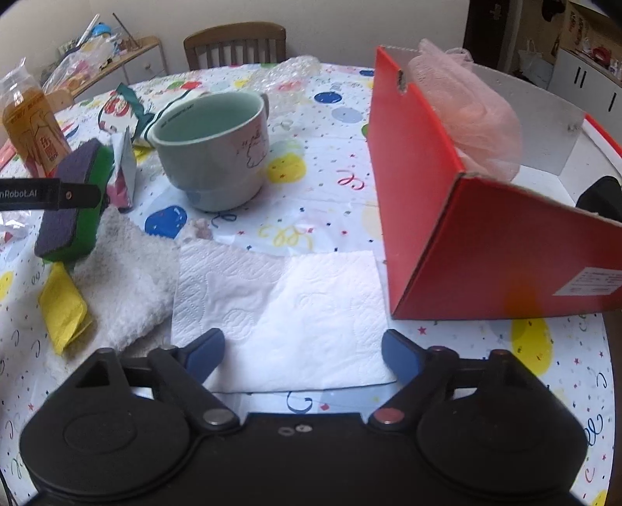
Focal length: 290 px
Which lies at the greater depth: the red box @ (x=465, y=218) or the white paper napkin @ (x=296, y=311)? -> The white paper napkin is deeper.
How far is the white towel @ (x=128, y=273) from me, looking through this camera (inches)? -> About 6.8 inches.
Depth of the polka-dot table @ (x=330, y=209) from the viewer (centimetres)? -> Its depth is about 22.4 centimetres.
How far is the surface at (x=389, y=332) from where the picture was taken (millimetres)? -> It's 131 millimetres away.
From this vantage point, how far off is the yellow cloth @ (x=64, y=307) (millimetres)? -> It's 148 millimetres away.
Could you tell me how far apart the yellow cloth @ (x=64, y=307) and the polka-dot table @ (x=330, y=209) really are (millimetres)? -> It comes to 215 millimetres.
